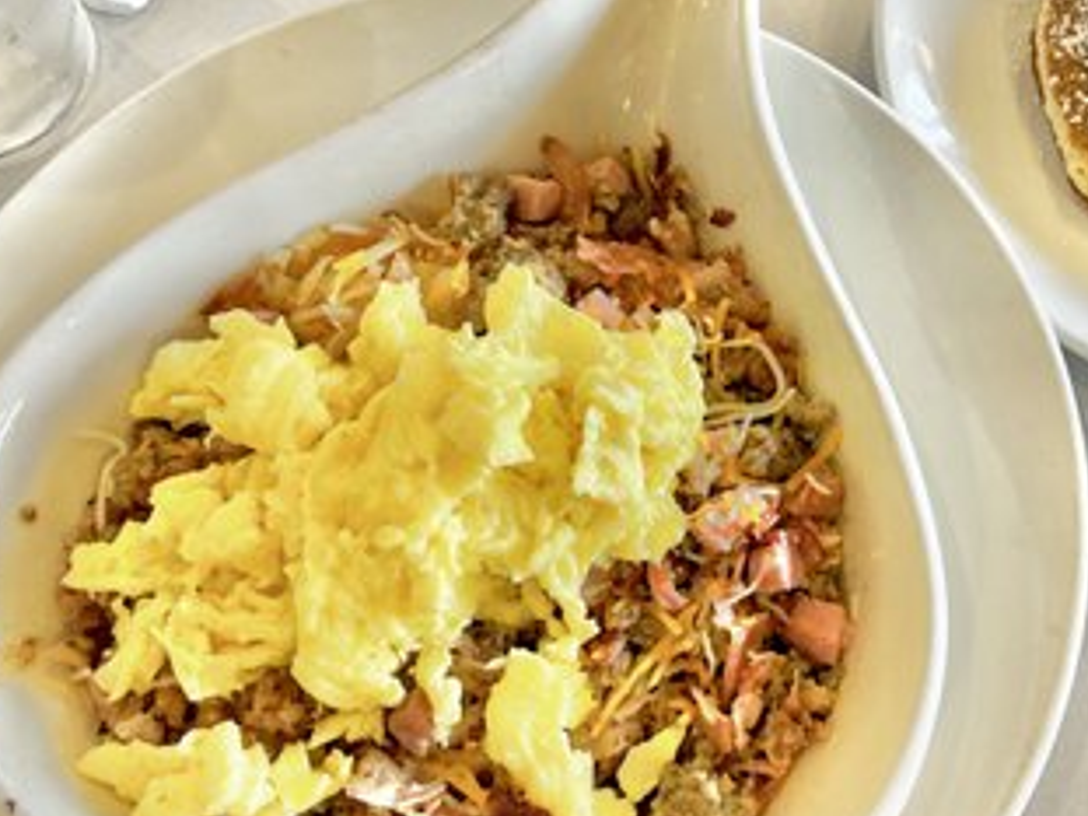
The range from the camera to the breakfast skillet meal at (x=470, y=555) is 512 mm.
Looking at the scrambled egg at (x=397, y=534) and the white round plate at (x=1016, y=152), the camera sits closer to the scrambled egg.
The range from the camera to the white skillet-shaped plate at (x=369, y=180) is 564 mm.
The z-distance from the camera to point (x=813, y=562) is 544 mm.
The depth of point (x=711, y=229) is 582 mm.
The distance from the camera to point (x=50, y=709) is 507 mm.
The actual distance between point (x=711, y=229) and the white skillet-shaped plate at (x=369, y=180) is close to 77 mm.
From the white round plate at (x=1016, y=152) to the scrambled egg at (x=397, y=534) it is 218 mm.
